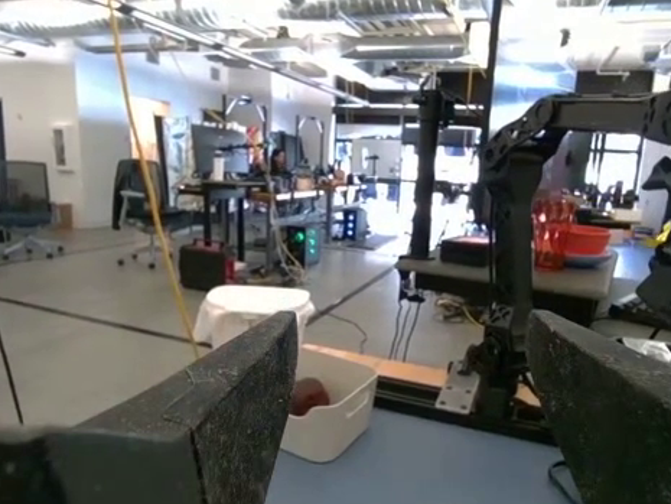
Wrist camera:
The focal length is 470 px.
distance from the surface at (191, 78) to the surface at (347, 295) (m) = 3.30
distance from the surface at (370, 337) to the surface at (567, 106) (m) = 2.81
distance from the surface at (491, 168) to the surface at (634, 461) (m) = 0.61
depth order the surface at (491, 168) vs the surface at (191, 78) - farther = surface at (191, 78)
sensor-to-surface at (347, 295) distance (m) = 4.13
